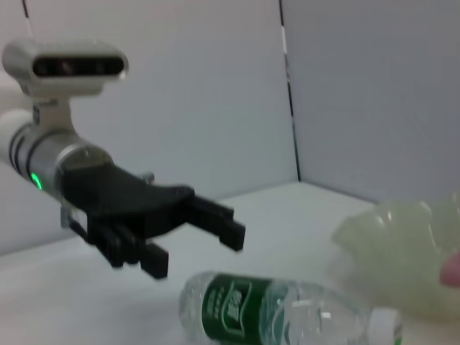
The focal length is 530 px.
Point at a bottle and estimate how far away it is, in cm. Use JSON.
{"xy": [285, 318], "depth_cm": 40.2}
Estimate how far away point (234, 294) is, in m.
0.427
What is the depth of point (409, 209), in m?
0.568
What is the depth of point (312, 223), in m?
0.734
